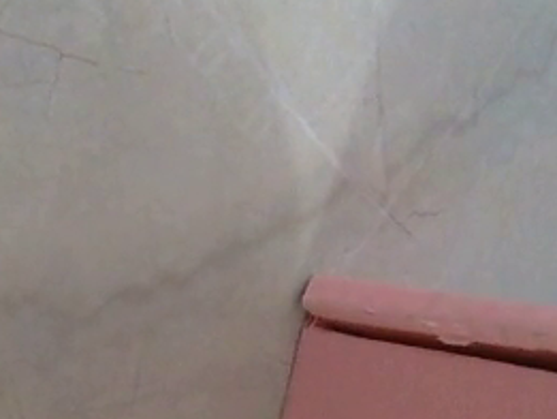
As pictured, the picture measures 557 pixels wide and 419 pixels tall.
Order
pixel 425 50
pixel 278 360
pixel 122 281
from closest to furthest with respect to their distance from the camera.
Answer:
1. pixel 122 281
2. pixel 278 360
3. pixel 425 50

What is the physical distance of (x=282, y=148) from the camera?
120mm

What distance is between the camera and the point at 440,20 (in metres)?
0.14

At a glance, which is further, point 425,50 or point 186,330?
point 425,50

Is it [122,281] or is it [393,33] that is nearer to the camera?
[122,281]

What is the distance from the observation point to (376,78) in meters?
0.13

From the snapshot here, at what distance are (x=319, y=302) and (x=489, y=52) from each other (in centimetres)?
5.9

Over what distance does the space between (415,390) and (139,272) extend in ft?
0.12

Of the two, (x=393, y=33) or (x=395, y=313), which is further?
(x=393, y=33)

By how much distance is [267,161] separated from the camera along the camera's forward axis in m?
0.12

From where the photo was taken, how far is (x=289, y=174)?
4.78 inches

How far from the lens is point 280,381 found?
0.399 ft

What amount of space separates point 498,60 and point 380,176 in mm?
36

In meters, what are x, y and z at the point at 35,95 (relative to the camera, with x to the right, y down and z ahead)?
(-0.027, -0.013, 0.092)

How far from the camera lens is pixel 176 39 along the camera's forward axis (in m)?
0.11

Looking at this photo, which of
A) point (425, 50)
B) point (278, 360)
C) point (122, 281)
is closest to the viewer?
point (122, 281)

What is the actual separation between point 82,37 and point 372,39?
51mm

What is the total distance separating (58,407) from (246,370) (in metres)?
0.03

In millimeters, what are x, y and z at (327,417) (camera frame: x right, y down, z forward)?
(7, 29, 117)

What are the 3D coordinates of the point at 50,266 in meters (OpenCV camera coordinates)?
(-0.026, 0.006, 0.094)

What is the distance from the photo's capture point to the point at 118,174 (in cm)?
10.0

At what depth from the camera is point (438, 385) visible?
0.351 ft

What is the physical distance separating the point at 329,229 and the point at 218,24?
0.04 metres
